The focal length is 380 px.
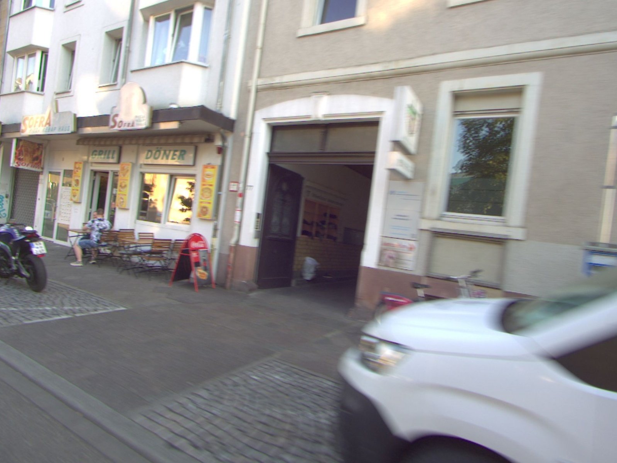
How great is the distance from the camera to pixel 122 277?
820cm

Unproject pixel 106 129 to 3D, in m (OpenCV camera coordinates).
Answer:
(-5.05, -2.43, 9.46)

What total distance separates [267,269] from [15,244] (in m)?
4.55

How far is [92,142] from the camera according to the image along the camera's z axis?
11.1m

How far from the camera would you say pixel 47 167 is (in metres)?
13.0

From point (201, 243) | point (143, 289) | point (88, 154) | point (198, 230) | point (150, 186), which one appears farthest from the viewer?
point (150, 186)

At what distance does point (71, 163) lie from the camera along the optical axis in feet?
40.1

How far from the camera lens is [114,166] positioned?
11.0m

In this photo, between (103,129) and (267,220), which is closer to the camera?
(267,220)

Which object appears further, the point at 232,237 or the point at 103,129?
the point at 103,129

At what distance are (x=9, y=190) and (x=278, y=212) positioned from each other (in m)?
12.9

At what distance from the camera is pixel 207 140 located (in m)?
8.94

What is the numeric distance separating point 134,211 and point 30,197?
8.67 meters

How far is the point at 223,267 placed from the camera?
27.4 ft

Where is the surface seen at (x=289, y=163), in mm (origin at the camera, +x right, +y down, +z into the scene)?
(-426, -1351, 7946)

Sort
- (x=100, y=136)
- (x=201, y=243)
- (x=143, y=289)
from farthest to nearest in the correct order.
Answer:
(x=100, y=136)
(x=201, y=243)
(x=143, y=289)

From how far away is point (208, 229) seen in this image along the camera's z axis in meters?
8.76

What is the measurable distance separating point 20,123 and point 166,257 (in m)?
8.80

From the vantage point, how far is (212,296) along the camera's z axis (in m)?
7.41

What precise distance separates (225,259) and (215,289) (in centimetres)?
67

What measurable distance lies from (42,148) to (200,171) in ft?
25.1

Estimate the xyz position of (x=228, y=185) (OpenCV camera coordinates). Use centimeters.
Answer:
(-179, -99, 847)
